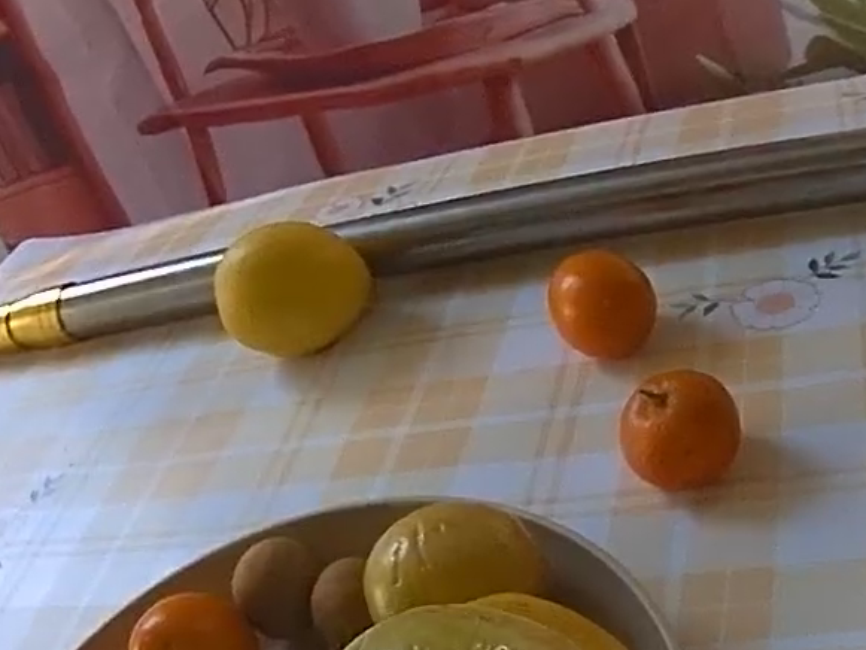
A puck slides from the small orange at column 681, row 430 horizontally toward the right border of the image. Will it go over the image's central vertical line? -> no
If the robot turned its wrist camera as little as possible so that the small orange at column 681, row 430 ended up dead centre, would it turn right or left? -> right
